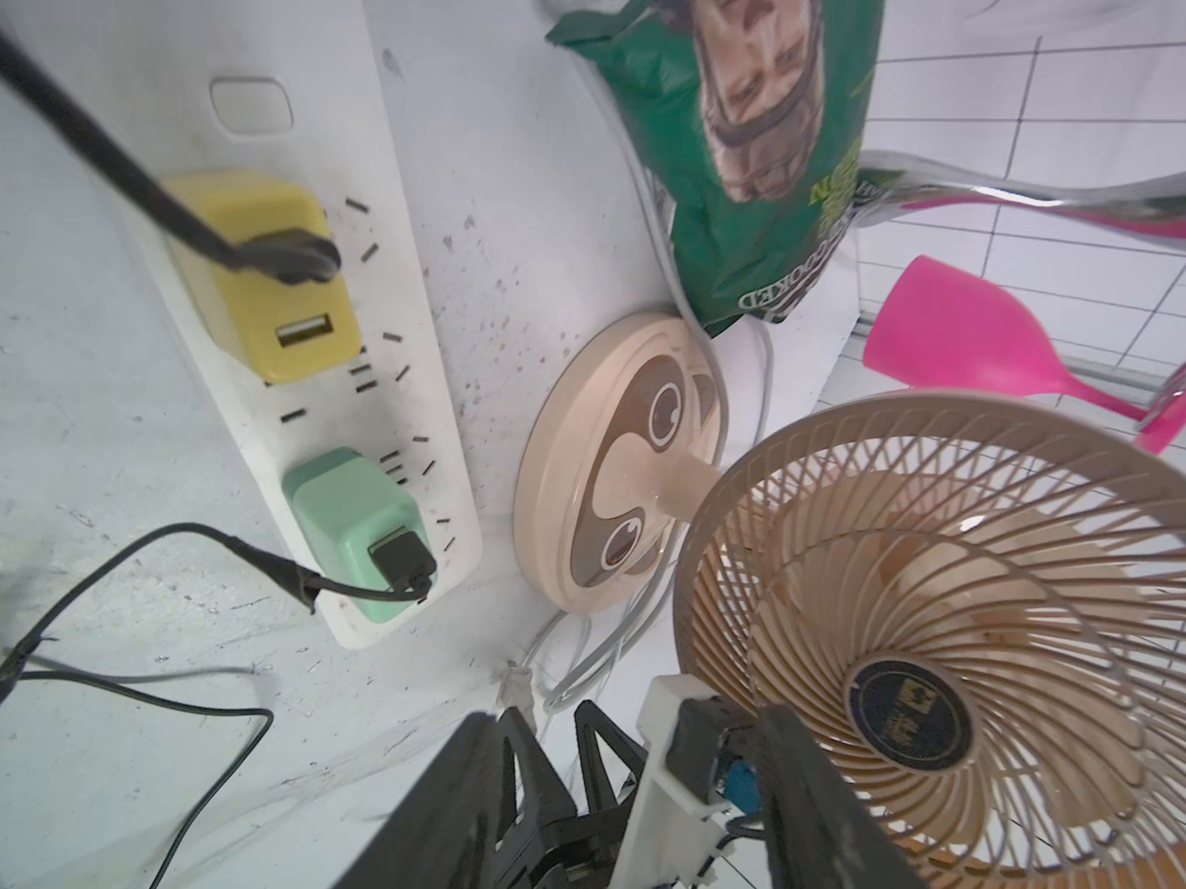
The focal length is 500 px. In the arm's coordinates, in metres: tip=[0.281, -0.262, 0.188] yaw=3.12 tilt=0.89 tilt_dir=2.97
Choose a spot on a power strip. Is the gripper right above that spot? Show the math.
Power strip: pixel (329, 138)
Going straight down, the gripper lands at: (258, 431)
Gap right in the image ≈ 0.052 m
Gap up in the image ≈ 0.082 m
Image right, in the arm's axes = (cos(yaw), sin(yaw)) = (cos(3.12), sin(3.12)) = (-1.000, 0.022)
Image up, in the arm's axes = (-sin(yaw), cos(yaw)) = (-0.022, -1.000)
Move = gap right · image right + gap up · image up = 0.052 · (-1.000, 0.022) + 0.082 · (-0.022, -1.000) = (-0.054, -0.081) m
New position = tip + move = (0.281, -0.262) + (-0.054, -0.081) = (0.227, -0.343) m
Distance to move = √((-0.054)² + (-0.081)²) = 0.097 m
Lined up (within 0.02 m)? 0.097 ≥ 0.02, so no
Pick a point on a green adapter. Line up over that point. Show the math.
Green adapter: pixel (356, 532)
Going straight down, the gripper lands at: (258, 431)
Gap right in the image ≈ 0.003 m
Gap up in the image ≈ -0.017 m
Image right, in the arm's axes = (cos(yaw), sin(yaw)) = (cos(3.12), sin(3.12)) = (-1.000, 0.022)
Image up, in the arm's axes = (-sin(yaw), cos(yaw)) = (-0.022, -1.000)
Move = gap right · image right + gap up · image up = 0.003 · (-1.000, 0.022) + (-0.017) · (-0.022, -1.000) = (-0.003, 0.017) m
New position = tip + move = (0.281, -0.262) + (-0.003, 0.017) = (0.278, -0.245) m
Distance to move = √((-0.003)² + 0.017²) = 0.017 m
Lined up already (within 0.02 m)? 0.017 < 0.02, so yes
